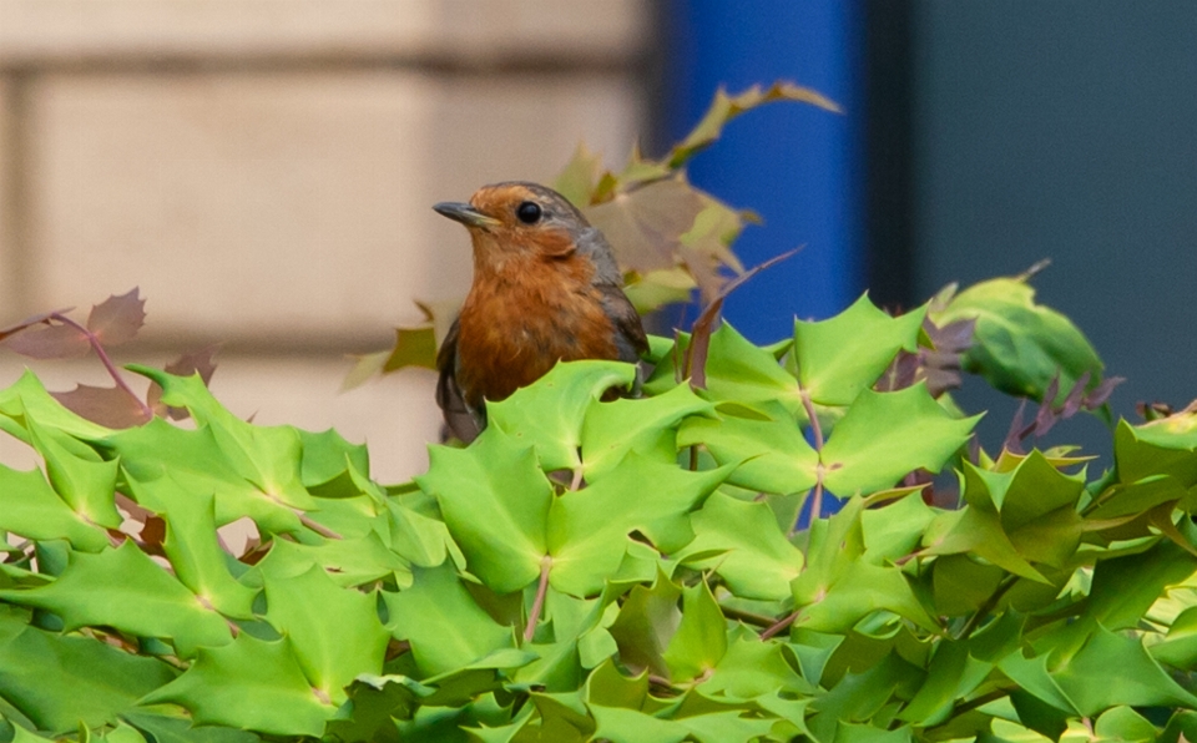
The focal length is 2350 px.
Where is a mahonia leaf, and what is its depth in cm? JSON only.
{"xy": [738, 107], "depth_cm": 49.3}
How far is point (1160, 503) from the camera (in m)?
0.340
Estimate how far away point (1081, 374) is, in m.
0.476
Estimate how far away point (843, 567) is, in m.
0.346
